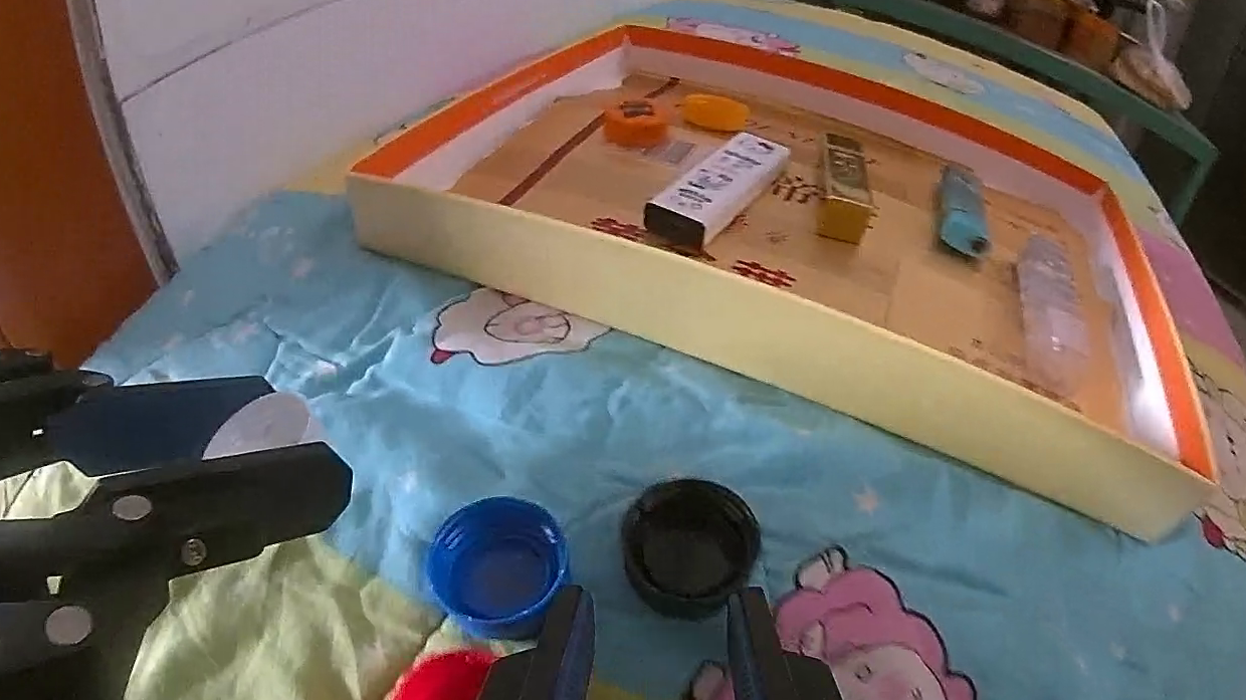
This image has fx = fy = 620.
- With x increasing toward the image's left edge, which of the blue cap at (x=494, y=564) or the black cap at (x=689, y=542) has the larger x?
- The blue cap.
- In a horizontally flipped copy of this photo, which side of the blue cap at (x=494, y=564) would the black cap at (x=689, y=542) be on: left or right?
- Left.
